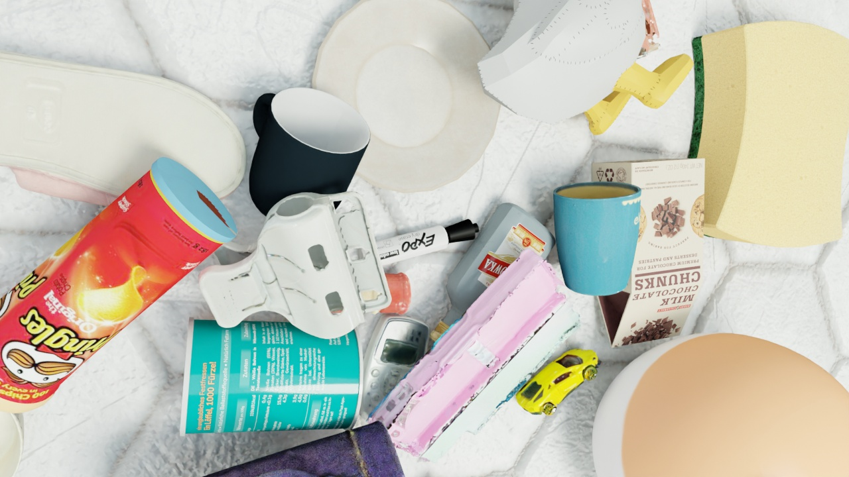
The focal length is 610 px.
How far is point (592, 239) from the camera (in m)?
0.593
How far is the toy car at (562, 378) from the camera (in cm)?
67.7
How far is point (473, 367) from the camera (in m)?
0.607
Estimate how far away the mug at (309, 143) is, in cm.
53.0
